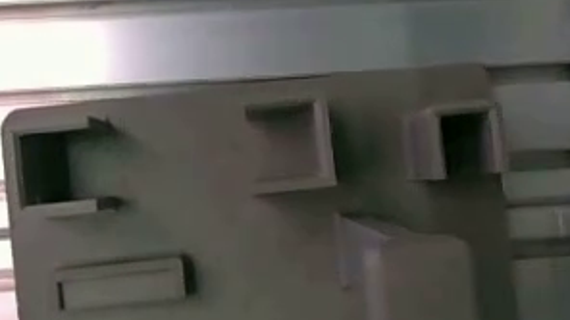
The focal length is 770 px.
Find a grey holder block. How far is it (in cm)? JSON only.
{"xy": [413, 276], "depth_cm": 19.6}
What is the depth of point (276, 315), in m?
0.332
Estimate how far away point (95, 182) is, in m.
0.332
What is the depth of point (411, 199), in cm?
33.5
